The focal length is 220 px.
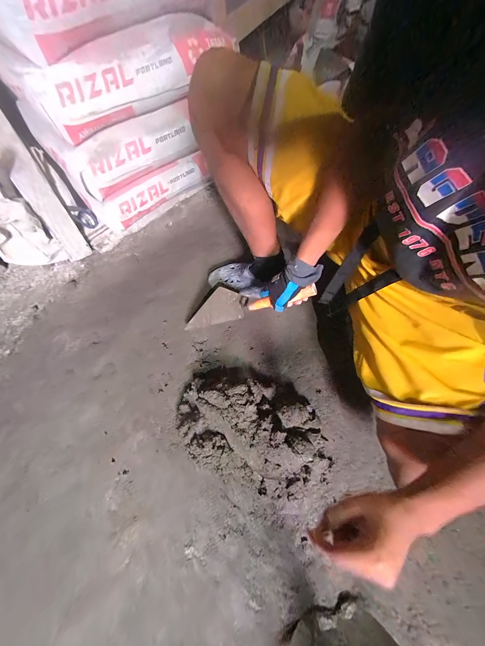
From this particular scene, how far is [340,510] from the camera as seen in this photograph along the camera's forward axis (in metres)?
0.282

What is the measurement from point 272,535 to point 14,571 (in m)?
0.490

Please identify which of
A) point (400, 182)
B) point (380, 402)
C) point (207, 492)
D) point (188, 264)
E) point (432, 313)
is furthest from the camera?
point (188, 264)

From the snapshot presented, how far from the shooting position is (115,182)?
2.056 ft

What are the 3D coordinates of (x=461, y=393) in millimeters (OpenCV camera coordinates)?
(302, 97, 299)

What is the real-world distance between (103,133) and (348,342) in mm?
855

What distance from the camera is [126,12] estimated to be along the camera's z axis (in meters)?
0.478

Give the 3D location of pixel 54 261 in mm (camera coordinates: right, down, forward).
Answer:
(-617, -201, 713)

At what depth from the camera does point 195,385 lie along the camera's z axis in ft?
1.778

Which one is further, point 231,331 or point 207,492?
point 231,331

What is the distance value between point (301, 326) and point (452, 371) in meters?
0.350

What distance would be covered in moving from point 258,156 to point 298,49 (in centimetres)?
58.8

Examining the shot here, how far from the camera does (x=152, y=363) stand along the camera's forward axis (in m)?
0.595

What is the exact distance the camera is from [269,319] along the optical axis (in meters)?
0.645

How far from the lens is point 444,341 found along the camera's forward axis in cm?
31.5

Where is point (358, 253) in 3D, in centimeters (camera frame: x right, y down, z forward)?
(20.1, -12.1, 37.7)

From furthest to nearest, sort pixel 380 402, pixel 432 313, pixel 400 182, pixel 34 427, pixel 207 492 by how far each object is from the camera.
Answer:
pixel 34 427 > pixel 207 492 > pixel 380 402 > pixel 432 313 > pixel 400 182

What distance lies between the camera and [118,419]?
53.8 cm

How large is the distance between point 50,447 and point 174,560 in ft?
1.212

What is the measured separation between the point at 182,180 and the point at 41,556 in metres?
1.024

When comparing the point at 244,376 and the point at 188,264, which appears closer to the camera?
the point at 244,376

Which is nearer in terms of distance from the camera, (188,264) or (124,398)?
(124,398)

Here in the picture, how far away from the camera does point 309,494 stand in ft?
1.537
